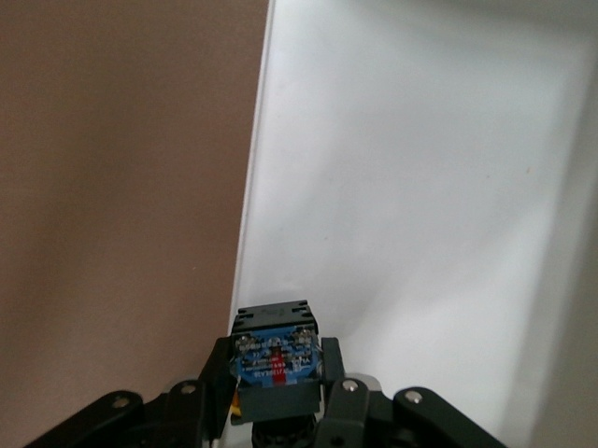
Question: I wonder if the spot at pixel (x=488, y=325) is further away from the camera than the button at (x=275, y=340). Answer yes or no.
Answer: Yes

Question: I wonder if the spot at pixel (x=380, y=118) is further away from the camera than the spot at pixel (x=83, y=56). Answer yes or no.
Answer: No

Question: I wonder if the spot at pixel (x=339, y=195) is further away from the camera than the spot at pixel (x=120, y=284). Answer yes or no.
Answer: No

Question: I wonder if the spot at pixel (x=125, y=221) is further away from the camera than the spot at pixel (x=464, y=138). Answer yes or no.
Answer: Yes

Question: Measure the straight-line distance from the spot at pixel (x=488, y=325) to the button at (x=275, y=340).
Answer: 12.2 centimeters

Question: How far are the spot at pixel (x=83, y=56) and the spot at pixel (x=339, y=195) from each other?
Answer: 18.6 centimeters

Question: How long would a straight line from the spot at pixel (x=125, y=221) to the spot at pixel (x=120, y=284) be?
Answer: 4.4 centimeters

